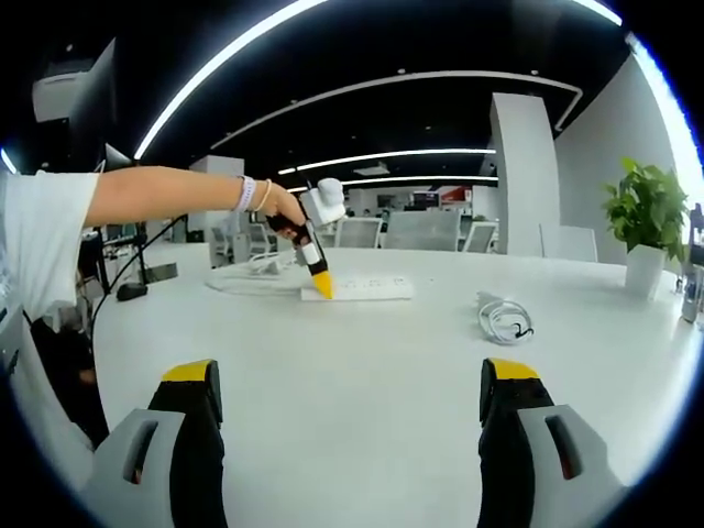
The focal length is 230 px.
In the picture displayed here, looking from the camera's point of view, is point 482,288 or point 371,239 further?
point 371,239

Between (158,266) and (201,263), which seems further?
(201,263)

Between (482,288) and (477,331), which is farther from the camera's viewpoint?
(482,288)

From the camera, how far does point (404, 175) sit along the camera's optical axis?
4731mm

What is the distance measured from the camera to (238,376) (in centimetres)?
19.2

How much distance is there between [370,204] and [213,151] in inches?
143.51

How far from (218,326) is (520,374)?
361 mm

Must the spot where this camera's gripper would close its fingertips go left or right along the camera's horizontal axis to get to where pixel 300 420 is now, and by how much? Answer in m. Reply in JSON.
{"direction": "left", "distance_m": 0.049}

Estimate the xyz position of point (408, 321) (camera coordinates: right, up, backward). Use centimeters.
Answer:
(8.6, -8.6, -33.2)

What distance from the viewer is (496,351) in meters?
0.222

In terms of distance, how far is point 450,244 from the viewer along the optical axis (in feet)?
3.723

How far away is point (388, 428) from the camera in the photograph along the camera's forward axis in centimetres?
13.7

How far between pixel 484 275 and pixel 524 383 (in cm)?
61.3

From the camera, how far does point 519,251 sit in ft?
7.125

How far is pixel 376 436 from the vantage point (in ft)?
0.427

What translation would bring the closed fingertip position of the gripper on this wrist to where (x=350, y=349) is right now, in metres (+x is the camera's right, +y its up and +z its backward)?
(-0.012, -0.043, -0.130)

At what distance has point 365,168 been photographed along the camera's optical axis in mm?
4686

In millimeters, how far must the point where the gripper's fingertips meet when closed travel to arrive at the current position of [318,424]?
74

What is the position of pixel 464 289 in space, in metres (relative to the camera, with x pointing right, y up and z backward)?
(0.254, -0.058, -0.474)

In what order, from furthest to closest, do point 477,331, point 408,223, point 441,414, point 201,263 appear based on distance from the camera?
point 201,263 > point 408,223 > point 477,331 > point 441,414

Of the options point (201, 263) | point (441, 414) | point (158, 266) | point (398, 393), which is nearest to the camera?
point (441, 414)

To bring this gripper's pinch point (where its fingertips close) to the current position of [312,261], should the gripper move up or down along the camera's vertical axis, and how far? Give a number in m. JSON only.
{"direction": "up", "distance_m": 0.059}

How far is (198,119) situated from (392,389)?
13.855 feet

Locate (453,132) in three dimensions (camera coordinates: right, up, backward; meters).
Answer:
(1.831, 2.334, -3.367)

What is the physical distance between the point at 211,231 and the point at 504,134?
5108 mm

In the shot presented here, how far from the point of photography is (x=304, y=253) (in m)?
0.350

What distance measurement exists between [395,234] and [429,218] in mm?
236
